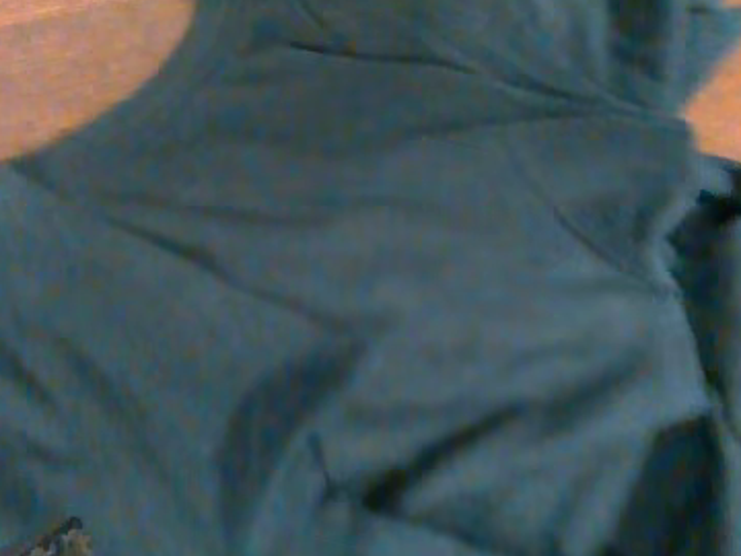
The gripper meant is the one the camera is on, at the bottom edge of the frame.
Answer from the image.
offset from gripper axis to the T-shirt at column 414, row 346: 5 mm left; 87 mm down.
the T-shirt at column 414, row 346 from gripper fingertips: 234 mm.
